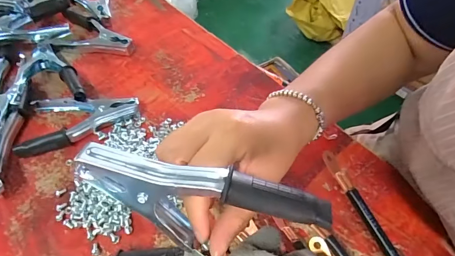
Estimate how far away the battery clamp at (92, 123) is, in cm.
41.5
